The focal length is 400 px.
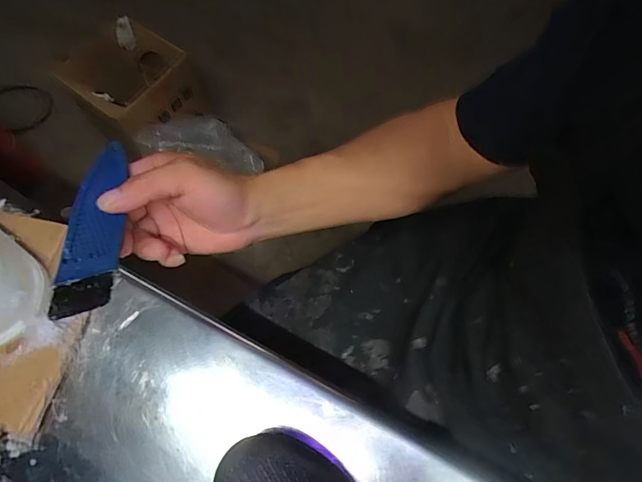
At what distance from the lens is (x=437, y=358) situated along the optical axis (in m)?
0.44

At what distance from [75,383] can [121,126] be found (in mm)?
808

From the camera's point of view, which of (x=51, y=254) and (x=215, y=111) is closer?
(x=51, y=254)

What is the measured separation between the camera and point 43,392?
1.197ft

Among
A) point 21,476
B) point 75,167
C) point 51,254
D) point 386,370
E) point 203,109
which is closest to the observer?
point 21,476

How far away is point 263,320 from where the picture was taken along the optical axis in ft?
1.85

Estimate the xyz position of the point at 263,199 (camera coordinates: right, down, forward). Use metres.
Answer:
(-0.047, -0.034, 0.327)

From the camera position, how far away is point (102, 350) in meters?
0.39

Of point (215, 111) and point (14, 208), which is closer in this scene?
point (14, 208)

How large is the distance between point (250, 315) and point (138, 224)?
28.3 cm

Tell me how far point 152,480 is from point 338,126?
1342 mm

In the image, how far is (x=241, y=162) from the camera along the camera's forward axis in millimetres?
1018

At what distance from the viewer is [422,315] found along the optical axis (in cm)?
45.4

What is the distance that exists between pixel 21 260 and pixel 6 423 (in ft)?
0.48

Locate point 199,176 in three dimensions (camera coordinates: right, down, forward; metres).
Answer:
(-0.087, -0.046, 0.287)

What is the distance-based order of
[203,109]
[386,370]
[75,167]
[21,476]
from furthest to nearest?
[75,167]
[203,109]
[386,370]
[21,476]

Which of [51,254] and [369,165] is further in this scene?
[51,254]

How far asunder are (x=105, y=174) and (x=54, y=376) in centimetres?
21.3

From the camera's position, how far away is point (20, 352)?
0.38 metres

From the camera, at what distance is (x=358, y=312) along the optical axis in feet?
1.70

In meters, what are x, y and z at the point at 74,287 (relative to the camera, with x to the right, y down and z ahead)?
(-0.152, 0.029, 0.249)

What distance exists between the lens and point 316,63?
1305 millimetres

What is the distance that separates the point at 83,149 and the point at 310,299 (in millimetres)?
1138
